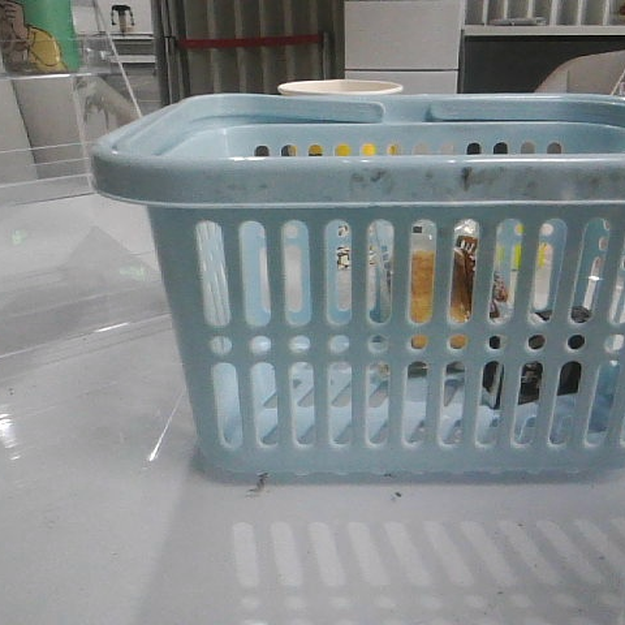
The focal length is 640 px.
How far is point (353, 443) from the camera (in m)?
0.34
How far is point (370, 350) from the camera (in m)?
0.31
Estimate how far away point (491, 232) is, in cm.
28.2
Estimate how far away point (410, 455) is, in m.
0.34
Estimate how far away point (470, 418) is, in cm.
33.0
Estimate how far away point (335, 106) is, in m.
0.46
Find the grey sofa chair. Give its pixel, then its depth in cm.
(602, 72), 162.5 cm
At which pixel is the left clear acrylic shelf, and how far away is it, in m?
(50, 263), 0.674 m
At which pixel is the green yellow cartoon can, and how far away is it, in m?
(33, 37), 0.571 m
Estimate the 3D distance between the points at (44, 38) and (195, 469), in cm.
43.7
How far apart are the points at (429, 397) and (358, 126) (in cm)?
22.4
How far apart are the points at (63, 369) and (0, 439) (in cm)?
8.8
